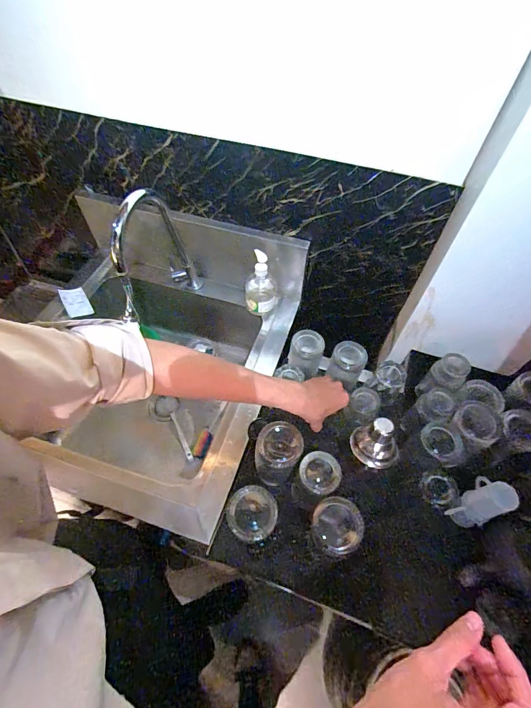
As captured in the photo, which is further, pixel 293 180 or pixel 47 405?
pixel 293 180

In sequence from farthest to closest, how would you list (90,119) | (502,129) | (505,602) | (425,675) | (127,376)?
1. (90,119)
2. (505,602)
3. (502,129)
4. (127,376)
5. (425,675)

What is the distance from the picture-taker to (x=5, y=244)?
1.080 metres

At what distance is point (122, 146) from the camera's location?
0.719 m

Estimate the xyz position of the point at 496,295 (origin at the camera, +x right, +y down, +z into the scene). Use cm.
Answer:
(44.8, -11.4, 64.7)

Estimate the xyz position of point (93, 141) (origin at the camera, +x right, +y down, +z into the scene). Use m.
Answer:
(-0.363, -0.451, 0.725)

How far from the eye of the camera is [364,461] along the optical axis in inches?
23.25

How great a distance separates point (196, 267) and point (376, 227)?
0.461 metres

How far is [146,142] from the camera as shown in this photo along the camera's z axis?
0.701m

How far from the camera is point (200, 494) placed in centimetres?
66.5

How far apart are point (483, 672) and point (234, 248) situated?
0.811 m

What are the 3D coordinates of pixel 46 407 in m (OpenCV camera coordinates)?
(-0.191, 0.047, 0.304)

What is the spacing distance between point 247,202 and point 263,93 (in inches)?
10.67

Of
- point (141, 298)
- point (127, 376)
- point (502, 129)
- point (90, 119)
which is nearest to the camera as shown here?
point (127, 376)

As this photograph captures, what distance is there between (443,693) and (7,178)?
122.4cm

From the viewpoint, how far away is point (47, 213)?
948 mm

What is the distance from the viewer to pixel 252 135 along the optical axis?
642mm

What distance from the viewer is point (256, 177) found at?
2.372 feet

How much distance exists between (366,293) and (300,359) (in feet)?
1.035

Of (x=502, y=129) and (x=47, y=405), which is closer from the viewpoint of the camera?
(x=47, y=405)

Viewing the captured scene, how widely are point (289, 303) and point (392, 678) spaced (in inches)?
29.26

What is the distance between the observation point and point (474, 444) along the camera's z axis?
581mm

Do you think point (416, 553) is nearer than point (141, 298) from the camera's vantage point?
Yes
